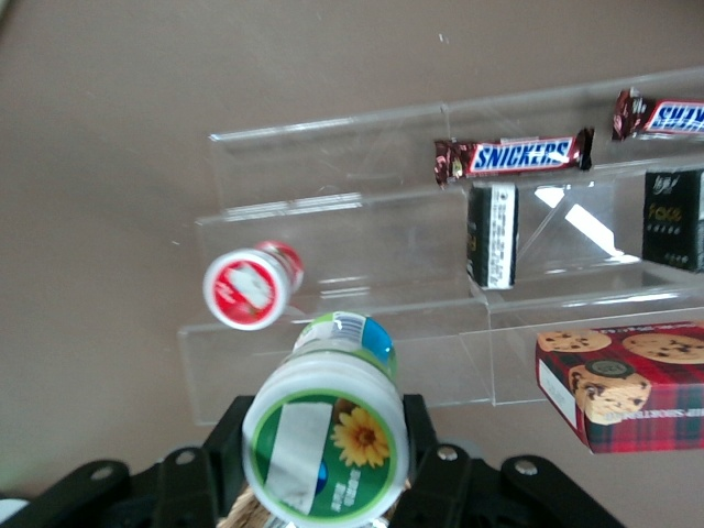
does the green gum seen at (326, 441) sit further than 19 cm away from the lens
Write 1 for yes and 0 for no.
0

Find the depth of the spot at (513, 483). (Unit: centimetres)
Looks like 9.5 cm.

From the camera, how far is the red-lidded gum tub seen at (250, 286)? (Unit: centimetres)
Estimated at 28.6 cm.

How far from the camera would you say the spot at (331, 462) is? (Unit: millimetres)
The depth is 131 mm.

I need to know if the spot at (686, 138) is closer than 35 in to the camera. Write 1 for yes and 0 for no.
1

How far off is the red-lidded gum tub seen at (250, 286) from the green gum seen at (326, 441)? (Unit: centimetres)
About 17.2 cm apart.

